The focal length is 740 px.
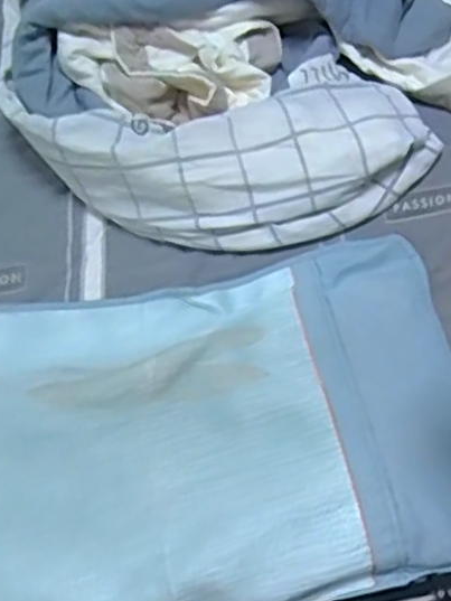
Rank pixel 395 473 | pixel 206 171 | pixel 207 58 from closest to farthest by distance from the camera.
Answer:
pixel 395 473 → pixel 206 171 → pixel 207 58

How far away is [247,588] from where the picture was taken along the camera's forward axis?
72.6cm

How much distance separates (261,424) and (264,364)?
0.07 meters

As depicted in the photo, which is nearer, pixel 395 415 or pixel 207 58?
pixel 395 415

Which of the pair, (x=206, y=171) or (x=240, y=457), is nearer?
(x=240, y=457)

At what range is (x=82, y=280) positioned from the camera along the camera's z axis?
3.156ft

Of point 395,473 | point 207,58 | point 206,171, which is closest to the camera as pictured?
point 395,473

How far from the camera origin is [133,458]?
78.7 centimetres

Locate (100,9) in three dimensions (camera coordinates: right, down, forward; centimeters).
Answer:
(-14.8, -34.9, 93.5)

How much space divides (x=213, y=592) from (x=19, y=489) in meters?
0.23

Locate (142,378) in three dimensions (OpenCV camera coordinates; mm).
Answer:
(-88, 86, 815)

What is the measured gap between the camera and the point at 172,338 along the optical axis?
899 mm

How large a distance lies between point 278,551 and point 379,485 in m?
0.12

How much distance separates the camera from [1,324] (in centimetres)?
94.7

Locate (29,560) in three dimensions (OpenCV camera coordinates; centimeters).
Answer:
(-19.3, 25.9, 75.1)

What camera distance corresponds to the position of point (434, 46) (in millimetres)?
1019

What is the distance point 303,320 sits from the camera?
0.85m

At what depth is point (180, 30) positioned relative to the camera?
0.99 metres

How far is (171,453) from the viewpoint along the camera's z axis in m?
0.79

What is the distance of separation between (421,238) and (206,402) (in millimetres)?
343

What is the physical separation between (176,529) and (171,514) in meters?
0.02

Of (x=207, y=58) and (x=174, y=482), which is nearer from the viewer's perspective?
(x=174, y=482)

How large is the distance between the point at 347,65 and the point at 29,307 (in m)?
0.52
